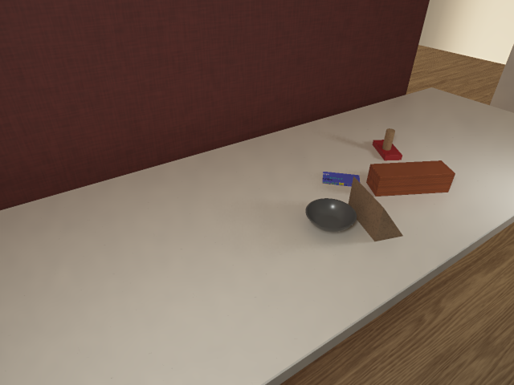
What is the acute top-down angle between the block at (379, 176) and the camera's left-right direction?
7 deg
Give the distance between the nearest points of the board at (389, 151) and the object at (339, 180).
111 millimeters
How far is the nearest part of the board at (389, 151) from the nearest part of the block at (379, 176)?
95 millimeters
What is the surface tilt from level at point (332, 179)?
0 deg
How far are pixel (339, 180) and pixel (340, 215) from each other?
144 millimeters
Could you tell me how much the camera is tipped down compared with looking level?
34 deg
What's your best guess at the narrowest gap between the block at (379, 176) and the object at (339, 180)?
14 millimeters
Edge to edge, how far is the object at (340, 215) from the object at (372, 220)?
10 millimeters
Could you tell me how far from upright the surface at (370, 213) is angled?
0 deg
